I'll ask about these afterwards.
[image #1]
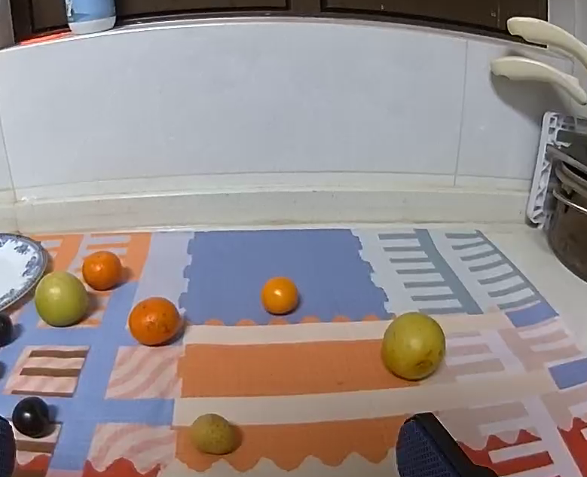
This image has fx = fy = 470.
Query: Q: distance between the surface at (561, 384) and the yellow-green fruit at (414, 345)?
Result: My estimate is 14.6 cm.
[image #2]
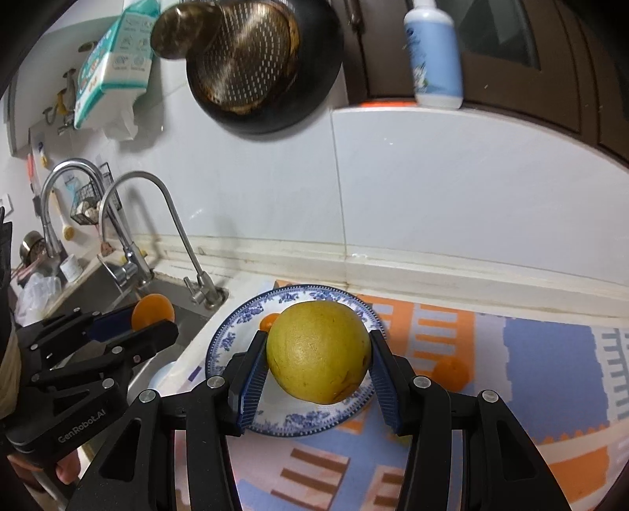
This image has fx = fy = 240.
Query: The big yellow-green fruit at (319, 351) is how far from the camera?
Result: 9.2 cm, roughly.
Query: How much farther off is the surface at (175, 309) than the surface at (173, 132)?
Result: My estimate is 8.2 cm.
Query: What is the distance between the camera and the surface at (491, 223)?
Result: Maybe 23.7 cm.
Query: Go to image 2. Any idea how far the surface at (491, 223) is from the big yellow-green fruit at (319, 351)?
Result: Around 27.1 cm.
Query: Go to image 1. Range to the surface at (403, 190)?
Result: Close to 58.2 cm.
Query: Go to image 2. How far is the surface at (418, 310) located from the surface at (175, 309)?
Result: About 41.4 cm, straight-line.
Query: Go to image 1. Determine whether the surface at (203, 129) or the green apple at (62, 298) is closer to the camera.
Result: Should be the green apple at (62, 298).
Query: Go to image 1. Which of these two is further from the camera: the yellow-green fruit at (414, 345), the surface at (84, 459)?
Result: Farther: the yellow-green fruit at (414, 345)
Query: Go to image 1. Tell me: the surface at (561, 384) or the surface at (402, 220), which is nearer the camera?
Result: The surface at (561, 384) is nearer.
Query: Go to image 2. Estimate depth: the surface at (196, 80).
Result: Looks like 21.1 cm.
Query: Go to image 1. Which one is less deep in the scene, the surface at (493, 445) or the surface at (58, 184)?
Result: The surface at (493, 445) is nearer.
